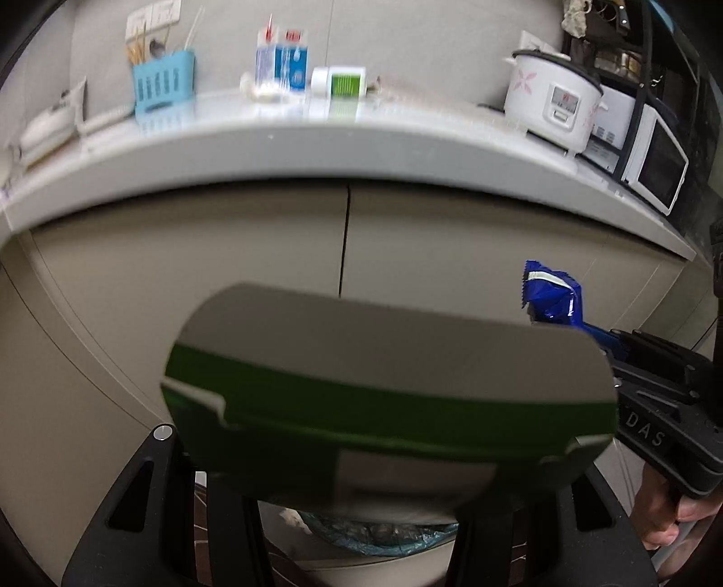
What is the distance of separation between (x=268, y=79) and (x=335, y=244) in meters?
0.272

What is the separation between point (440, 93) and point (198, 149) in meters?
0.685

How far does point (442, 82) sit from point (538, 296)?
27.68 inches

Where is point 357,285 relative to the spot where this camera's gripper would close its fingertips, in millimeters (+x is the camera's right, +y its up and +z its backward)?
(-1, 47, -158)

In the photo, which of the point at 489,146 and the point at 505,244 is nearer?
the point at 489,146

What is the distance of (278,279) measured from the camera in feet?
0.863

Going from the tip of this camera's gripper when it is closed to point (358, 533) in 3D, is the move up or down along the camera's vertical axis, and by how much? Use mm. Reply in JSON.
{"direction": "down", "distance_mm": 243}

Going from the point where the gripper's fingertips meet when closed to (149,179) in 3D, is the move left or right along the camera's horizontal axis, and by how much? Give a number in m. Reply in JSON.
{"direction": "left", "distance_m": 0.155}

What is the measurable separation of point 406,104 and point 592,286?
16.75 inches

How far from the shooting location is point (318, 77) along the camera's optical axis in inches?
10.46

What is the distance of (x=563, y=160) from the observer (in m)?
0.262

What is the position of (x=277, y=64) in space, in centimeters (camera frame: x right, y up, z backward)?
(-10.8, 31.1, -26.2)

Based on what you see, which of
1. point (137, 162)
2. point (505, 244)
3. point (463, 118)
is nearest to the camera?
point (137, 162)

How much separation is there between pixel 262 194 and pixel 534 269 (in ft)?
0.654

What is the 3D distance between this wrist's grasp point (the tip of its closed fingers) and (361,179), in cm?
14.7

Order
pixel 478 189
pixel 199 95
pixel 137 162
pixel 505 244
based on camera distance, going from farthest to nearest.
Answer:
pixel 199 95 > pixel 505 244 > pixel 478 189 > pixel 137 162

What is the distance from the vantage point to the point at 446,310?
1.114 ft

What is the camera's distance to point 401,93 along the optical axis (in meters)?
0.384

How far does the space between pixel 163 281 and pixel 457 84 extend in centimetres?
78.0

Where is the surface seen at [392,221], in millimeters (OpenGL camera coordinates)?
(29, 66, -236)

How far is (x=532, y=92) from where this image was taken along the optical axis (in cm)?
38.4

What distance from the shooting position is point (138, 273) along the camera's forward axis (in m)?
0.220

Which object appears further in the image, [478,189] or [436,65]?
[436,65]

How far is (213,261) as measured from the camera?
0.765ft

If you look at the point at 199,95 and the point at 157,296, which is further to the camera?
the point at 199,95

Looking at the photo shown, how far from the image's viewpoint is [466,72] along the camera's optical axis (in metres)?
0.517

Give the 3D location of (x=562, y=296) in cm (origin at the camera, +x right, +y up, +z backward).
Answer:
(11.4, 0.0, -12.5)
